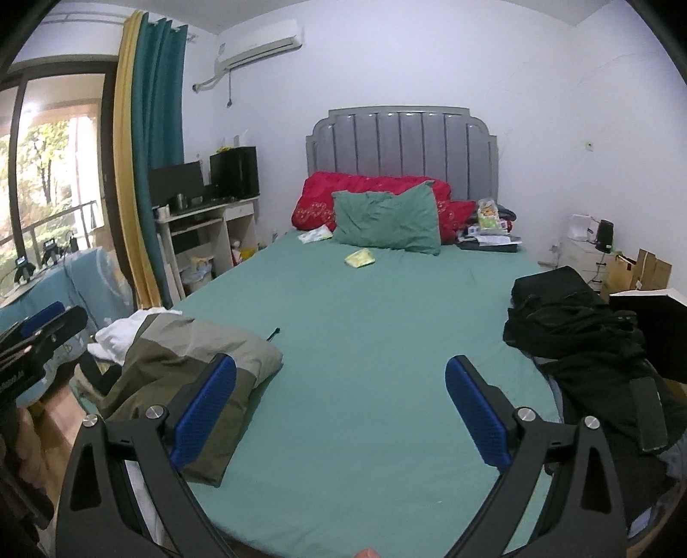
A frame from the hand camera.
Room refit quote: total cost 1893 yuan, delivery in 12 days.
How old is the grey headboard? Can't tell from the photo.
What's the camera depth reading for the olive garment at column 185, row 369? 41.7 centimeters
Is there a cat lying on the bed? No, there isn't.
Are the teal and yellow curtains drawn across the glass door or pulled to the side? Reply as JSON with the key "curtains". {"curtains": "pulled to the side"}
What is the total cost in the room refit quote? 1893 yuan
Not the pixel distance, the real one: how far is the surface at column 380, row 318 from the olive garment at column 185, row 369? 50.2 centimeters
